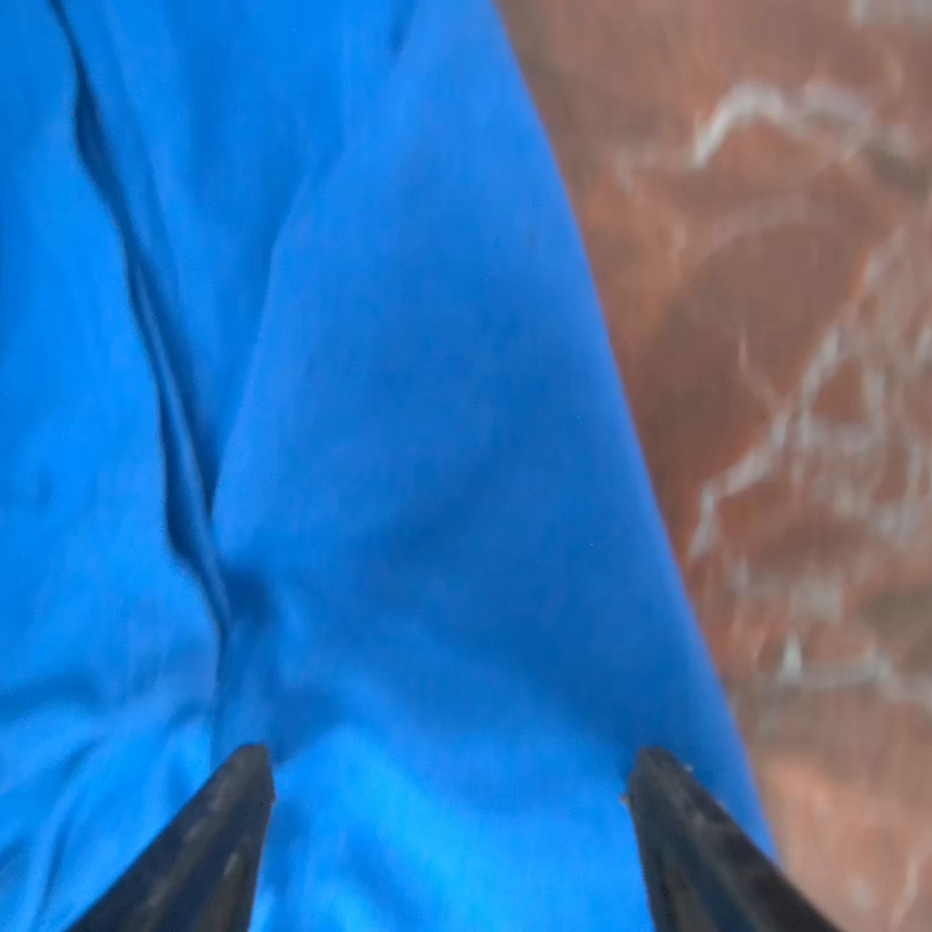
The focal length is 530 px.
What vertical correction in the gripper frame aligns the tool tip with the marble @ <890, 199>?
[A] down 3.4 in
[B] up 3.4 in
B
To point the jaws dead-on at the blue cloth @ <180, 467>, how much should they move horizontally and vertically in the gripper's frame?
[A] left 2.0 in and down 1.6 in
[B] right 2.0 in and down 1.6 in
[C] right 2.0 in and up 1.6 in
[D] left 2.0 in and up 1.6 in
D
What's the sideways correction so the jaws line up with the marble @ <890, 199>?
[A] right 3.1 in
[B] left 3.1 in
A
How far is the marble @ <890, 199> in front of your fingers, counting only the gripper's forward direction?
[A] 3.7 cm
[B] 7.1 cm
A
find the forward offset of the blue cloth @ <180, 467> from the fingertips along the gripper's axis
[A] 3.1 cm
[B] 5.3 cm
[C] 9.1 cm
A
